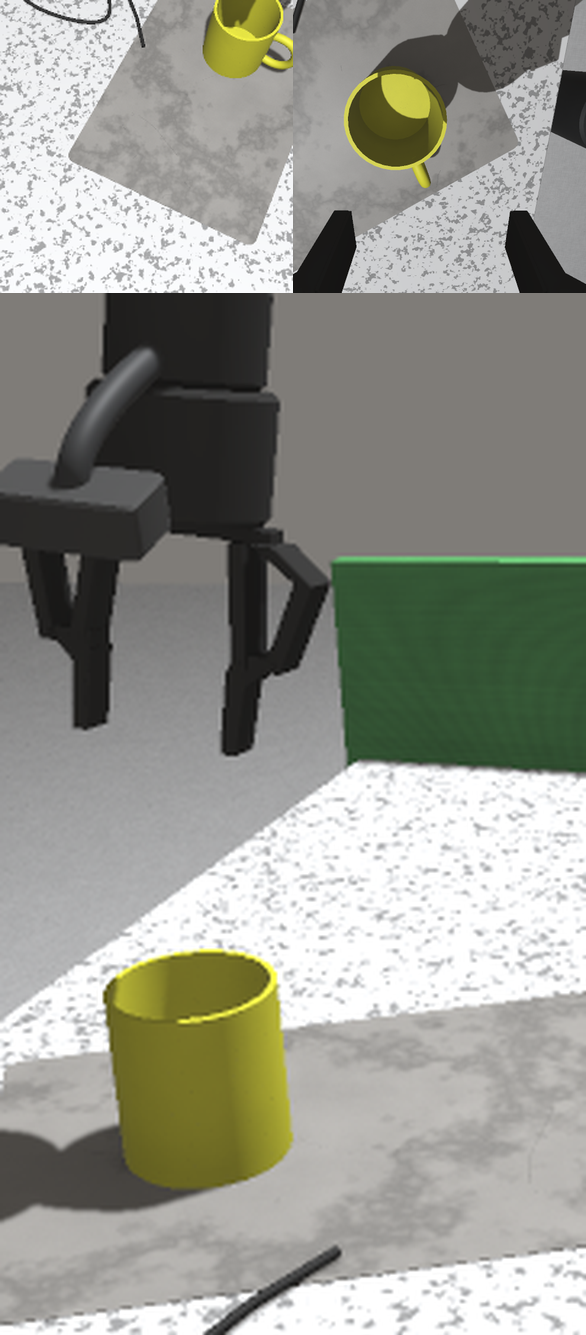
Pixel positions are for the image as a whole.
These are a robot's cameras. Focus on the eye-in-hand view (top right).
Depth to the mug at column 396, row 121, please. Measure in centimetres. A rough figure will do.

29

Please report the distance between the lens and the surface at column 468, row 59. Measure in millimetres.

284

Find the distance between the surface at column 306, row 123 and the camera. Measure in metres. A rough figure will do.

0.28

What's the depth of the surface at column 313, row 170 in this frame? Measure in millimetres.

293

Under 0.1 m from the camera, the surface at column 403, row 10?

no

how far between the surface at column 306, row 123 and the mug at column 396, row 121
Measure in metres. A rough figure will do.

0.09

